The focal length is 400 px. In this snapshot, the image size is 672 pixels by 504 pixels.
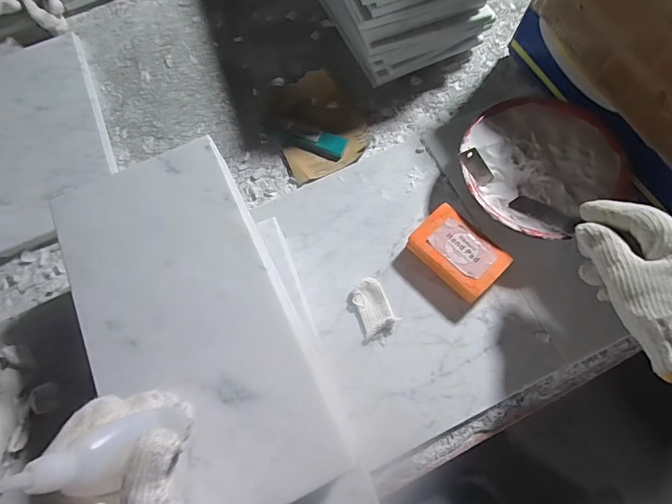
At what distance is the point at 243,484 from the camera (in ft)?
0.91

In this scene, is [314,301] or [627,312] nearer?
[627,312]

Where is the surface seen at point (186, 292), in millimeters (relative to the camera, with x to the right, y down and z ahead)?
(-121, 33, 324)

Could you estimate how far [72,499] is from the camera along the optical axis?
8.04 inches

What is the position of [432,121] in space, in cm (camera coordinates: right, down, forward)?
(12.5, -16.8, 51.6)

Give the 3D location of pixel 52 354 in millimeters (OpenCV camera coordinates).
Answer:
(-307, 111, 434)

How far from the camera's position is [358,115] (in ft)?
1.72

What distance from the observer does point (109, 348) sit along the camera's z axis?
0.31m

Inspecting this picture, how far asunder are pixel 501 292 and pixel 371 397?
0.580 feet

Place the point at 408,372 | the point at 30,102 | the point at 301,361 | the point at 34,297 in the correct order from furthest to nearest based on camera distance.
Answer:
the point at 30,102
the point at 34,297
the point at 408,372
the point at 301,361

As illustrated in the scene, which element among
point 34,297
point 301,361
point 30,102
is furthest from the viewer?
point 30,102

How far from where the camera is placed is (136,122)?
542 mm

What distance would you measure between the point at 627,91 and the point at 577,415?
0.91m

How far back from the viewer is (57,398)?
413mm

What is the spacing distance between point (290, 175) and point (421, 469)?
0.35 metres

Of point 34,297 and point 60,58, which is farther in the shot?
point 60,58

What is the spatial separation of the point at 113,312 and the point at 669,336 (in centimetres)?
41.0

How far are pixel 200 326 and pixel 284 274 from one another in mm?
98

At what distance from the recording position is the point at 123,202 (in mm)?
352

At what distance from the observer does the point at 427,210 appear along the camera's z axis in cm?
46.7

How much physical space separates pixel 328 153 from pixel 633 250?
1.075ft

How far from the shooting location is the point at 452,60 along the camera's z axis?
0.55 metres

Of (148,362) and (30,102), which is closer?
(148,362)
